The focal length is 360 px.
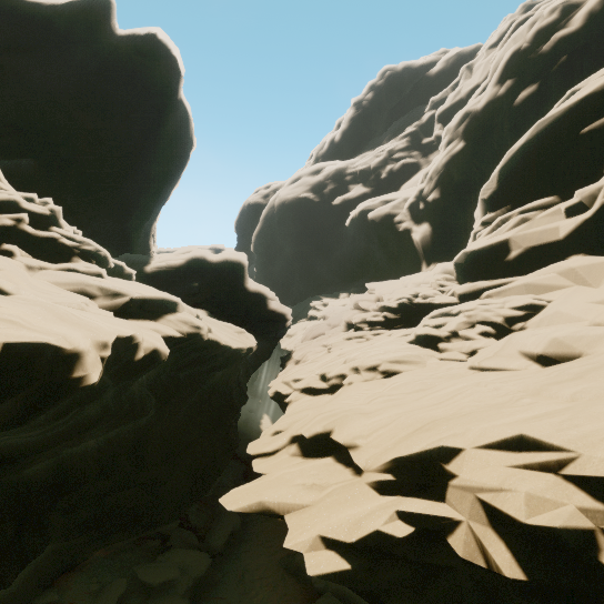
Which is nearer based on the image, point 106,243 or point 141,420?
point 141,420

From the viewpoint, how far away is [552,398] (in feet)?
20.7

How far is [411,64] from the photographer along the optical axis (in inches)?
3241

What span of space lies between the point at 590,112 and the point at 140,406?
2111 cm

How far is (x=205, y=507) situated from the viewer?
2152 centimetres

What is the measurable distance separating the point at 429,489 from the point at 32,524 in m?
10.6

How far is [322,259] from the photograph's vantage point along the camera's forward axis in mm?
58486

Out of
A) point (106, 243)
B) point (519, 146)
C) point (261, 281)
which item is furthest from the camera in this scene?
point (261, 281)

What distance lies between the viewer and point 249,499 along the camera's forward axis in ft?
17.8

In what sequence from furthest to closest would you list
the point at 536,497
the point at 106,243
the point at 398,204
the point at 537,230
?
the point at 398,204 > the point at 106,243 > the point at 537,230 > the point at 536,497

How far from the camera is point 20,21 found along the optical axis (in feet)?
89.7

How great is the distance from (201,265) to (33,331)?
20.5 meters

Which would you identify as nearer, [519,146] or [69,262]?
[69,262]

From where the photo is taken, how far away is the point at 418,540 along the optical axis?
14.3 ft

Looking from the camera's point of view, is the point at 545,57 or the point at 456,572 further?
the point at 545,57

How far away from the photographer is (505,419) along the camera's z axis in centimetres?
525

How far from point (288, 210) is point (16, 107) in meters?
45.2

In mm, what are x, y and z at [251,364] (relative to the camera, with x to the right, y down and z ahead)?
(-3076, 3761, 21016)

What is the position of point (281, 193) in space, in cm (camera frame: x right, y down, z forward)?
(-440, -2199, 7276)

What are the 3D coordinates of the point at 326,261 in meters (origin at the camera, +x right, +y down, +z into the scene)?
(3.84, -6.48, 57.64)

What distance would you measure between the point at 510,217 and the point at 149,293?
55.0ft

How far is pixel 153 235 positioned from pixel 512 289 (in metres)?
43.9

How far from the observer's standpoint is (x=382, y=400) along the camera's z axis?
9.16 meters
